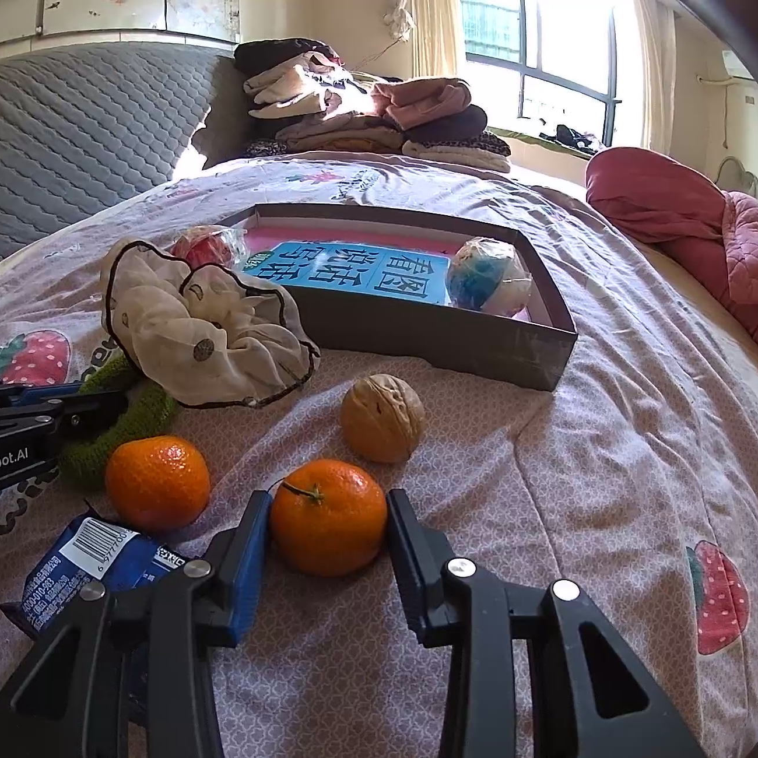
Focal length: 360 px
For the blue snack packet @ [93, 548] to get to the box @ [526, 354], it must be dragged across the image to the right.
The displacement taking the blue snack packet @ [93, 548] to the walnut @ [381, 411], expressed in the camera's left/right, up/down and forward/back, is 9.5 cm to the right, 4.4 cm up and 3.8 cm forward.
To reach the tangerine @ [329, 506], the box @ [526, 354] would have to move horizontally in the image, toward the left.
